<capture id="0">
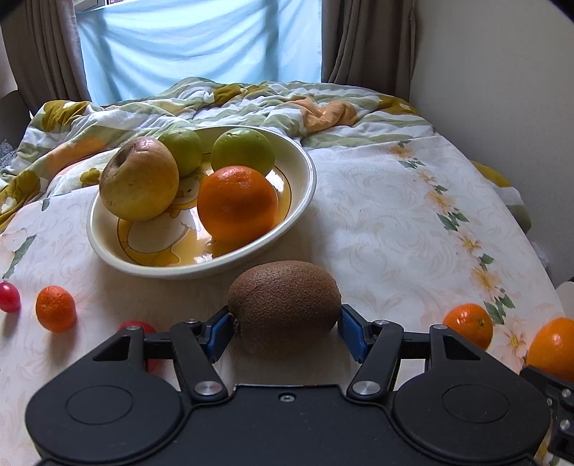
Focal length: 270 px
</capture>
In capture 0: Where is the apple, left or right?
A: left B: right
A
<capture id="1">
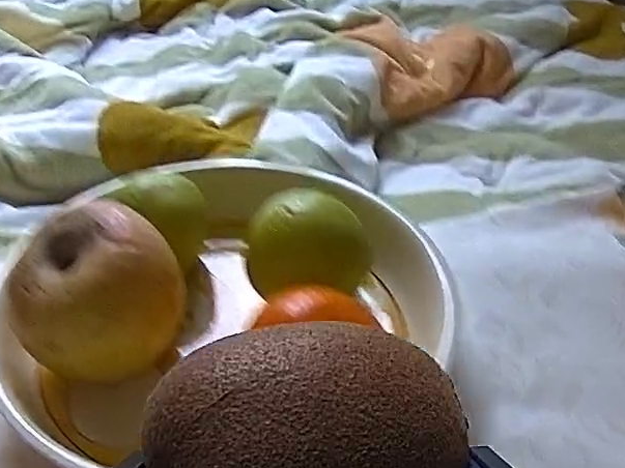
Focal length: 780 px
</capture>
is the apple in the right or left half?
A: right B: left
B
